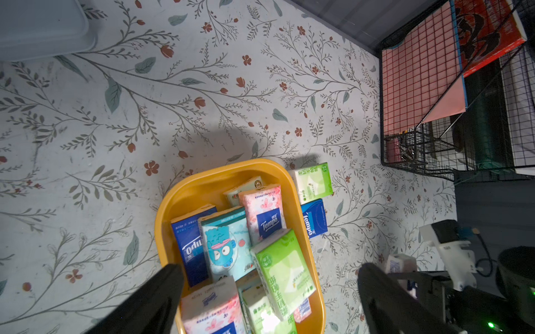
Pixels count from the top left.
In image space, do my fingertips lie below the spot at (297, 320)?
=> No.
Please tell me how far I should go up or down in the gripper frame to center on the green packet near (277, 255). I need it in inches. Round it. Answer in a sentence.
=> In the gripper's own frame, the vertical correction needed to align with the green packet near (277, 255) is 3 in down.
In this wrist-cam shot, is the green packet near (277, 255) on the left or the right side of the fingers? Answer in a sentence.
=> Relative to my fingers, the green packet near (277, 255) is on my right.
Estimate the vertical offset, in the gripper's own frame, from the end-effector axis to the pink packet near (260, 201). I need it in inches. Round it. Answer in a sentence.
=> The gripper's vertical error to the pink packet near (260, 201), expressed in its own frame, is 2 in down.
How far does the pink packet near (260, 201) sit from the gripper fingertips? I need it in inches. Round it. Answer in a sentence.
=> The gap between the jaw tips and the pink packet near (260, 201) is about 5 in.
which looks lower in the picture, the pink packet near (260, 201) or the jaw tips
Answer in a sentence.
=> In the picture, the jaw tips appear lower than the pink packet near (260, 201).
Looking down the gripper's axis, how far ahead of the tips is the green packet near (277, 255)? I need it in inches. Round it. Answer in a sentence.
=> To be level with the green packet near (277, 255), the gripper must still advance 3 in.
